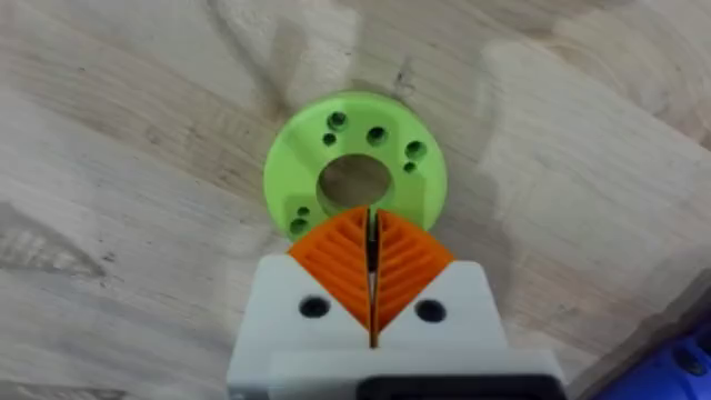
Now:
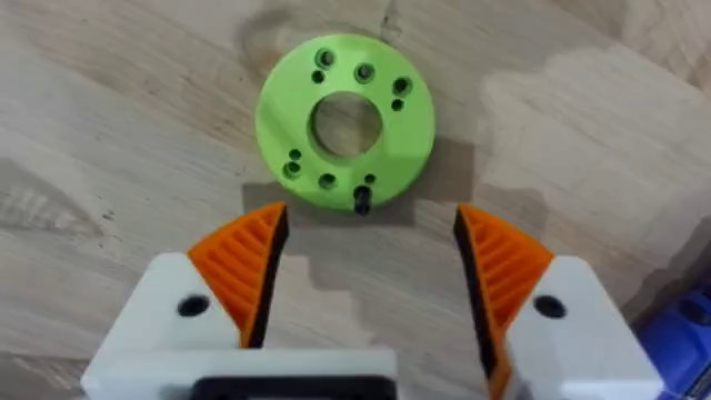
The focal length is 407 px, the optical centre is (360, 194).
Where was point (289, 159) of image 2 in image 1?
[297, 216]
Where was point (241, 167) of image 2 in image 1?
[246, 215]
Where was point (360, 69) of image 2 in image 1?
[372, 131]
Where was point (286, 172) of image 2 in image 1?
[292, 227]
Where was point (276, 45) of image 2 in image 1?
[285, 98]
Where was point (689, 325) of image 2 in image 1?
[681, 373]
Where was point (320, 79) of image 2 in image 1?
[331, 141]
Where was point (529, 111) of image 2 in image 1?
[540, 168]
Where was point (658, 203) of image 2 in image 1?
[659, 255]
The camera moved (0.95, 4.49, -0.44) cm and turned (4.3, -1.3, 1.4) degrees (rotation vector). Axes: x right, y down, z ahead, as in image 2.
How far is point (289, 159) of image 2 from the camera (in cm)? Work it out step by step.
Same point in image 1: (297, 216)
Lens distortion: small
Corrected for the turn = (297, 216) rotated by (-4.3, 1.3, -1.4) degrees = (307, 248)
Disparity in y = 248 - 159 = 89 px
Pixels from centre = 248 - 194 = 54 px
Depth = (focal length * move down - pixels from centre * move ahead) / disparity = (407 * 4.49 - 54 * (-0.44)) / 89 = (1827.43 - (-23.76)) / 89 = 1851.19 / 89 = 20.8 cm
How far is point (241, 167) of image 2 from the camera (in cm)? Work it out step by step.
Same point in image 1: (246, 215)
Lens distortion: small
Corrected for the turn = (246, 215) rotated by (-4.3, 1.3, -1.4) degrees = (256, 248)
Disparity in y = 248 - 167 = 81 px
Pixels from centre = 248 - 194 = 54 px
Depth = (focal length * move down - pixels from centre * move ahead) / disparity = (407 * 4.49 - 54 * (-0.44)) / 81 = (1827.43 - (-23.76)) / 81 = 1851.19 / 81 = 22.9 cm
